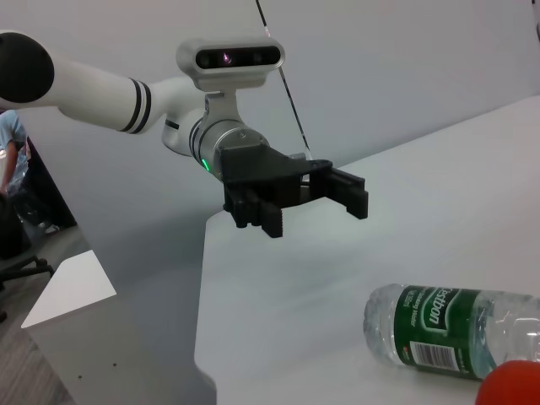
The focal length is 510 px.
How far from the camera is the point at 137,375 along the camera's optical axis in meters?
1.048

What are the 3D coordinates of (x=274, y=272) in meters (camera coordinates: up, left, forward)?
(-0.081, 0.001, 0.599)

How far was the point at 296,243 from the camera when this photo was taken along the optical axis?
65.0 cm

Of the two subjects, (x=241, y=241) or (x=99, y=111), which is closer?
(x=99, y=111)

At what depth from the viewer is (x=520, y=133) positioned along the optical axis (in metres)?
0.722

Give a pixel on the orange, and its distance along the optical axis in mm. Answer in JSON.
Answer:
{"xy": [510, 384], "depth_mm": 280}

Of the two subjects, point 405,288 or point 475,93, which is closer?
point 405,288

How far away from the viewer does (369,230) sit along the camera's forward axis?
614mm

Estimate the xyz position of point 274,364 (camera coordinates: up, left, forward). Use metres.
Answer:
(-0.141, 0.001, 0.450)

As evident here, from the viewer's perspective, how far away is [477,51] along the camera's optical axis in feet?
2.643

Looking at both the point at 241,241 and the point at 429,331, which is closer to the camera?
the point at 429,331

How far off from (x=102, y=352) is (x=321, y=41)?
71.6 cm

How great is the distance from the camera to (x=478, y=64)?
81.3cm

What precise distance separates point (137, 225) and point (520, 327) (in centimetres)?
64.8

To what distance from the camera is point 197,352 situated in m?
0.508

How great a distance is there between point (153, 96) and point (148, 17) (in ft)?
0.850

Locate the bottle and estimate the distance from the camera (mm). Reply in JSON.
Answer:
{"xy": [447, 330], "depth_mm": 342}

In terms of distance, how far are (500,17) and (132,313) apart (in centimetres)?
77.8

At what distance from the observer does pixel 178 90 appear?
1.830ft
